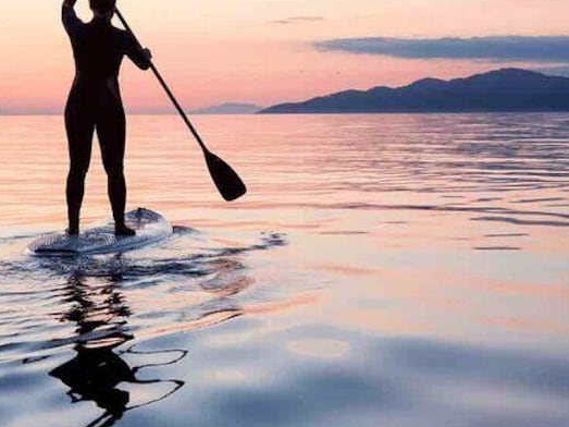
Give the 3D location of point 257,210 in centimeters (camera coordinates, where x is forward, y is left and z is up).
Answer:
(1480, 44, 5)

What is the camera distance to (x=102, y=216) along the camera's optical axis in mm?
14896

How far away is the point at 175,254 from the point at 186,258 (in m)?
0.32

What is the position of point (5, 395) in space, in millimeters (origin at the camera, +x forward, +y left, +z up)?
(4529, 1389, -908)

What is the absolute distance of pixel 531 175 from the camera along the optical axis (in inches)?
841

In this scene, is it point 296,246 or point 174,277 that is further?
point 296,246

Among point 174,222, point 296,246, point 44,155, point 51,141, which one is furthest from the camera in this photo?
point 51,141

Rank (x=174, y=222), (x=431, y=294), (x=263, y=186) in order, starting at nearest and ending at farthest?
(x=431, y=294) < (x=174, y=222) < (x=263, y=186)

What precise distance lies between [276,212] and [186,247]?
441 cm

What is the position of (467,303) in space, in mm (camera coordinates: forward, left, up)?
(7175, -1423, -697)

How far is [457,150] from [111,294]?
96.2 feet

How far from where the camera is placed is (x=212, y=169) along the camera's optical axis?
39.0ft

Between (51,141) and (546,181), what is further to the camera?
(51,141)

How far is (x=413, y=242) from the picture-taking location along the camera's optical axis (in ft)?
35.1

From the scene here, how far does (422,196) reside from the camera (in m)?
16.6

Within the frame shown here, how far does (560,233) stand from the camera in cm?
1136

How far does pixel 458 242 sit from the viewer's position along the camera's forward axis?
1070 cm

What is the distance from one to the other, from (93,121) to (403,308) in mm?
4481

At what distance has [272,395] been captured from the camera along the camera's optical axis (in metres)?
4.65

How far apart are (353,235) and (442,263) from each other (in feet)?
7.67

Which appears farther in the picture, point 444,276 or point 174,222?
point 174,222

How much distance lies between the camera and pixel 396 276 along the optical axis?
27.5ft

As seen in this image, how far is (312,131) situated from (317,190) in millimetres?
56495
